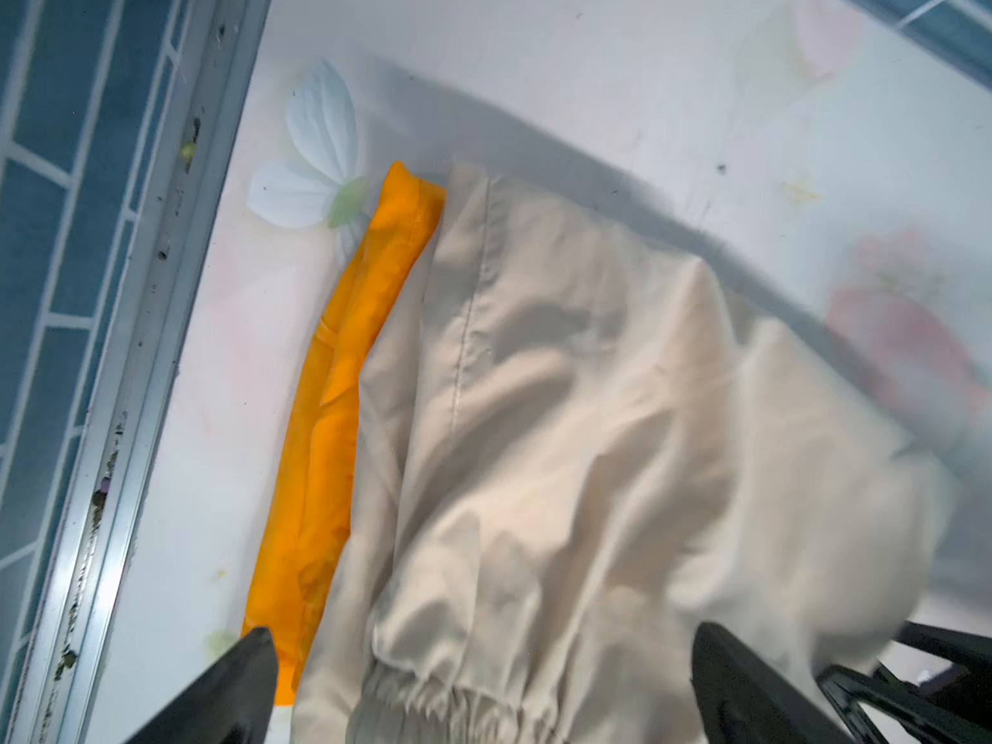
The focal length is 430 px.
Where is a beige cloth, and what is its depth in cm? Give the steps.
Position in the image: (624, 470)
Endpoints: (358, 444), (889, 636)
Span in pixels = sqrt((889 - 358)^2 + (636 - 444)^2) = 565 px
Real span: about 26.7 cm
Depth = focal length * real span / span in pixels = 430 * 26.7 / 565 = 20.3 cm
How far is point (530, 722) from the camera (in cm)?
18.3
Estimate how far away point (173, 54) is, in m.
0.254
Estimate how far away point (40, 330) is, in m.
0.220
